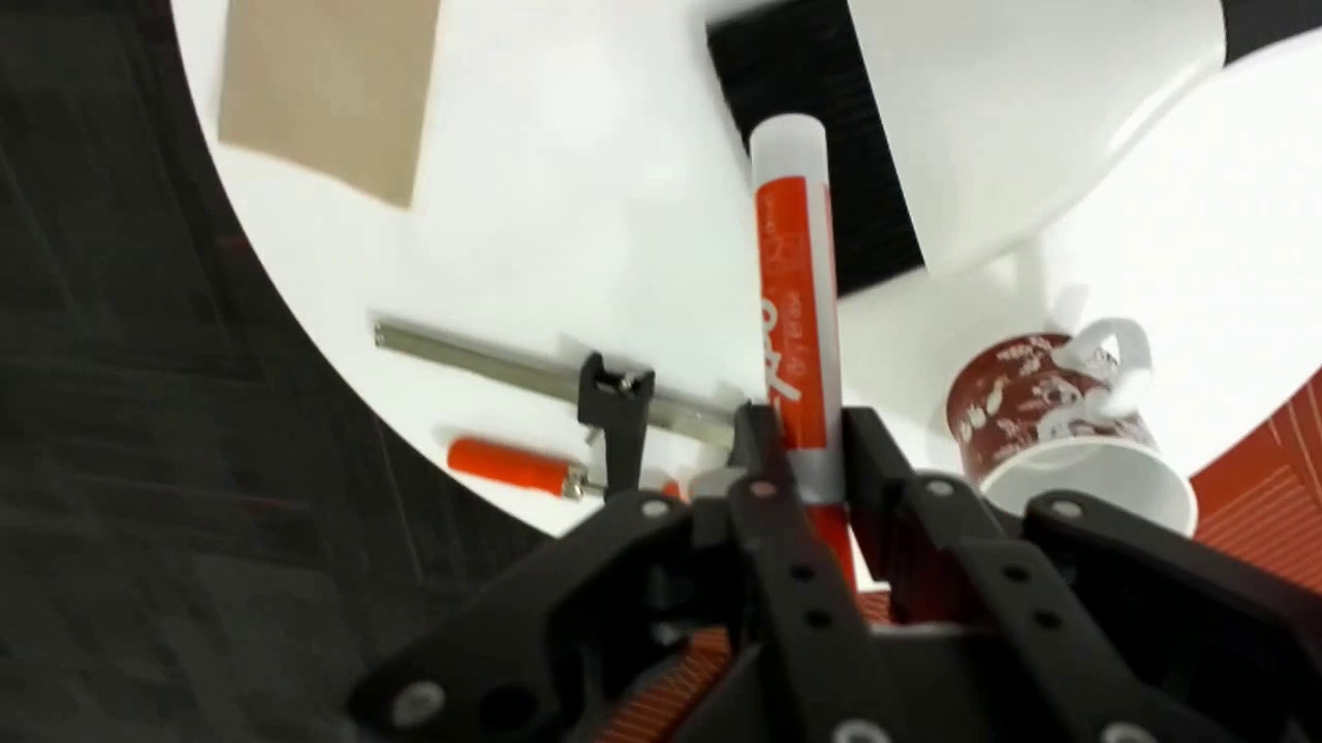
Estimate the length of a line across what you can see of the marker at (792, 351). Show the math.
True size ≈ 1.6 cm
Edges: (763, 353), (839, 348)
Apparent size = sqrt((839 - 763)^2 + (353 - 348)^2) = 76 px
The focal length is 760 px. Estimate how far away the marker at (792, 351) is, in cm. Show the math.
Depth = focal length * true size / apparent size = 760 * 1.6 / 76 = 16.0 cm
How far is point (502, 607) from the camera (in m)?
0.097
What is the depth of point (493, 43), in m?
0.371
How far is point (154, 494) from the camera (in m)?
1.838
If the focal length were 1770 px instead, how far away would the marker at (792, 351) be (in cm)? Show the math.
Depth = focal length * true size / apparent size = 1770 * 1.6 / 76 = 37.3 cm
